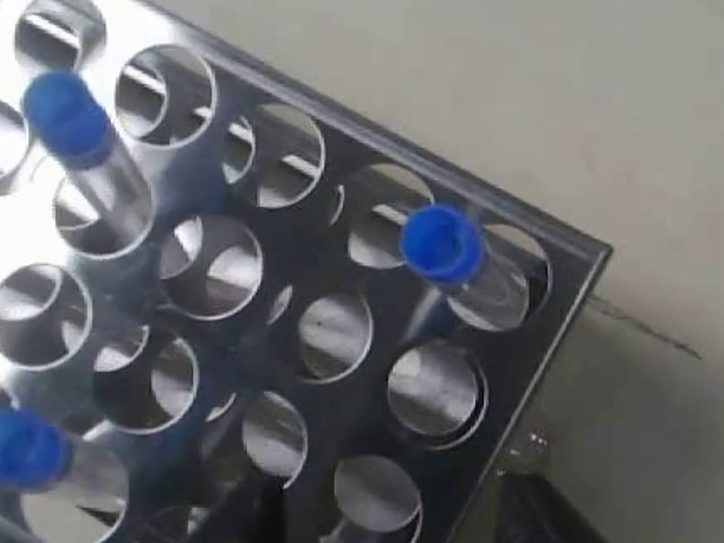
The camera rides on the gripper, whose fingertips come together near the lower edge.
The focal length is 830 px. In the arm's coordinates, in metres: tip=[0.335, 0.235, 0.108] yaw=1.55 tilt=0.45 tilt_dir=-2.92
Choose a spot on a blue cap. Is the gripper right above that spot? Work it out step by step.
Blue cap: at (440, 241)
Where the gripper would land: (411, 494)
Error right in the picture ~ 0.006 m
Error up in the picture ~ 0.044 m
Picture right, in the arm's axes = (cos(yaw), sin(yaw)) = (cos(1.55), sin(1.55)) = (0.021, 1.000)
Picture up, in the arm's axes = (-sin(yaw), cos(yaw)) = (-1.000, 0.021)
Move = error right * picture right + error up * picture up = 0.006 * (0.021, 1.000) + 0.044 * (-1.000, 0.021) = (-0.044, 0.007) m
Target = tip + move = (0.335, 0.235) + (-0.044, 0.007) = (0.291, 0.242) m
Length of the move = sqrt((-0.044)**2 + 0.007**2) = 0.045 m
Lined up (within 0.02 m)? 0.045 >= 0.02, so no
